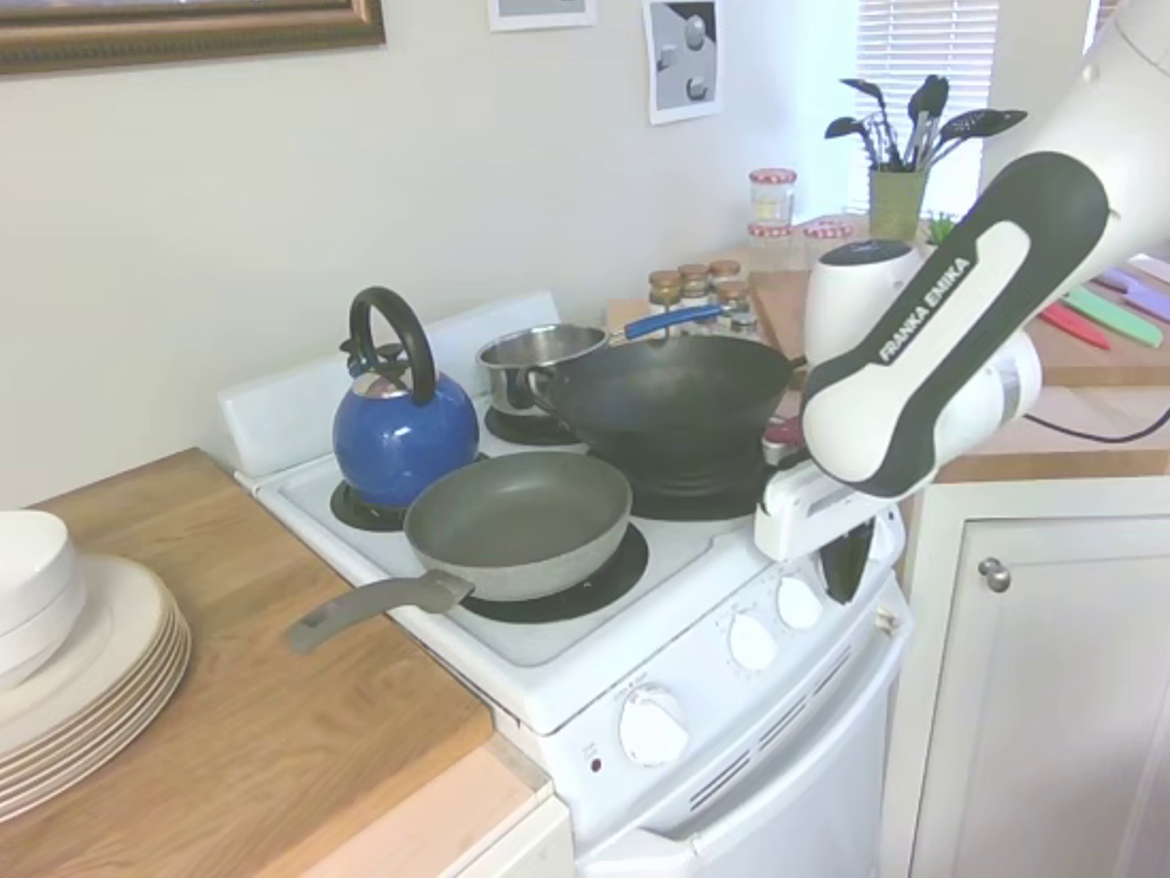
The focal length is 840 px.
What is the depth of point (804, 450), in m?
0.685
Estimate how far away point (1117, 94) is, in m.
0.404
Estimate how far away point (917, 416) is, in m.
0.503
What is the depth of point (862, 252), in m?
0.627
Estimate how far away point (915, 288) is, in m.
0.485
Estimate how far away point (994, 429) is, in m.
0.563
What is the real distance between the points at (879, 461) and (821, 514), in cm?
18.5
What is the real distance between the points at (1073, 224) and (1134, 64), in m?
0.077
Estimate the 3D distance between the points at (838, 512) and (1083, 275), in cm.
32.8
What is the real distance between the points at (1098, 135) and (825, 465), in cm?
25.1
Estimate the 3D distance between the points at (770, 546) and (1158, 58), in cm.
43.6
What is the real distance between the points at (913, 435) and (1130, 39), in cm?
23.4
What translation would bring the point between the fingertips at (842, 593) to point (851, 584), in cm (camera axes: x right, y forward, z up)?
0.1, -1.9, 1.3
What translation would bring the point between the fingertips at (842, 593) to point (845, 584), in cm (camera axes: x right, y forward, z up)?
-0.6, -2.5, 1.5
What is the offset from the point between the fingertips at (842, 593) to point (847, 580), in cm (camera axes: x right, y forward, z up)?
-0.5, -2.5, 1.9
